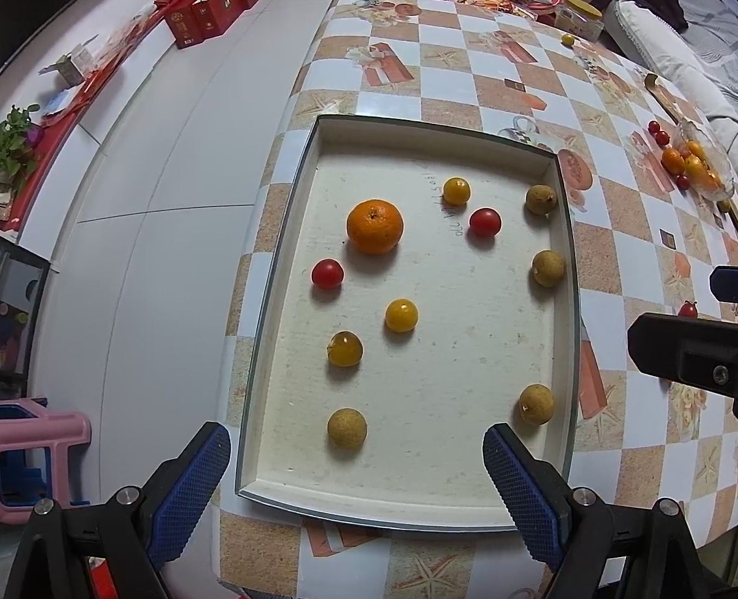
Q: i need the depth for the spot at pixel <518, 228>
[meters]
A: 0.251 meters.
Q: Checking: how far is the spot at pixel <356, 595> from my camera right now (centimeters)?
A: 17.0 centimeters.
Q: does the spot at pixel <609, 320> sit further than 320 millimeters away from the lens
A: No.
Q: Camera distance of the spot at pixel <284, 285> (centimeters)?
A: 23.1 centimeters.
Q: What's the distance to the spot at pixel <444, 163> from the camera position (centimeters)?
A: 26.9 centimeters.
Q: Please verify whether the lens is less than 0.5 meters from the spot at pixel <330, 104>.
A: Yes.
